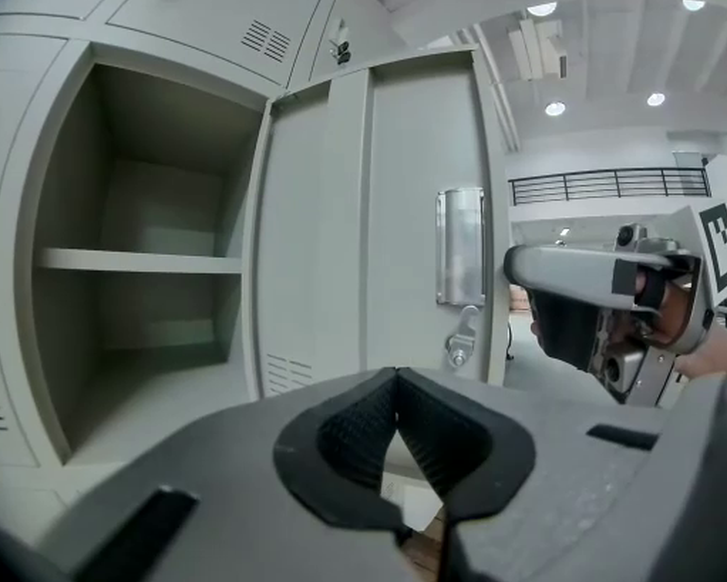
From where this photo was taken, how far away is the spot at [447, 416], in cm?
6.7 cm
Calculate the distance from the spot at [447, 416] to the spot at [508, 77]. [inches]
233.9 in
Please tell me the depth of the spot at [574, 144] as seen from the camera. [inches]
130.2 in
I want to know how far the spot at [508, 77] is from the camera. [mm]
2585 mm
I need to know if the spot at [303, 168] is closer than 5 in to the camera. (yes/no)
no
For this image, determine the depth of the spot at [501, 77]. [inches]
103.1 in
